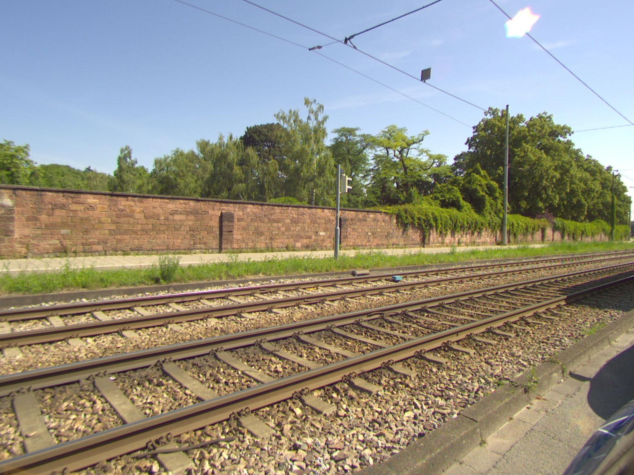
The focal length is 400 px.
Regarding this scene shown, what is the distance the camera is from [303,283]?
32.1 feet

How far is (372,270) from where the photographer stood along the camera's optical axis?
12.8m

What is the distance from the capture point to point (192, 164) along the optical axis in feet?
203

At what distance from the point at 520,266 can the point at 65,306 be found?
1709cm

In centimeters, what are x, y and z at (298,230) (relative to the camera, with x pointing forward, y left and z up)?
(1853, 88, 32)

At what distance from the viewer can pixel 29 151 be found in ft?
202

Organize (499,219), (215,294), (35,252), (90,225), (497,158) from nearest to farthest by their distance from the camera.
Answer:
1. (215,294)
2. (35,252)
3. (90,225)
4. (499,219)
5. (497,158)

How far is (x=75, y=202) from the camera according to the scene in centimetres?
1204

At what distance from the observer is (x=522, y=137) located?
49797 mm

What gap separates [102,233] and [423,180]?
44.3m

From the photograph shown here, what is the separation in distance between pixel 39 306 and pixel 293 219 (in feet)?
41.9

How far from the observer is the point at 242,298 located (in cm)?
821

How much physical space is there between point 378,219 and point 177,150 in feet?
159

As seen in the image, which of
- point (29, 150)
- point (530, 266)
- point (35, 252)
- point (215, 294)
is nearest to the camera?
point (215, 294)

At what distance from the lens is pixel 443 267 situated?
14.3 m

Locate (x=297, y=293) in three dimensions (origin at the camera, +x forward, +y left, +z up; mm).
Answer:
(8892, 452, -1204)

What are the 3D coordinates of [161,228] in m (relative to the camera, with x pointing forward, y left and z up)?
(13.96, 5.61, 0.32)

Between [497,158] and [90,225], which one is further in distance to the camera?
[497,158]

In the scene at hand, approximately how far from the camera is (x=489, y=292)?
32.2ft

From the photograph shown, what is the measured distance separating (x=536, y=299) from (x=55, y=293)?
32.2 feet

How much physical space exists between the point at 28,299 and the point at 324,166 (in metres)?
33.6

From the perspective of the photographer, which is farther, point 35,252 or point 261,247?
point 261,247

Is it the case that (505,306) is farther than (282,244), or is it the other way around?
(282,244)
